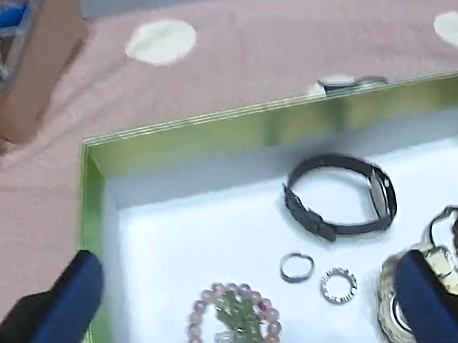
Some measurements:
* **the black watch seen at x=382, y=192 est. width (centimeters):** 6.8
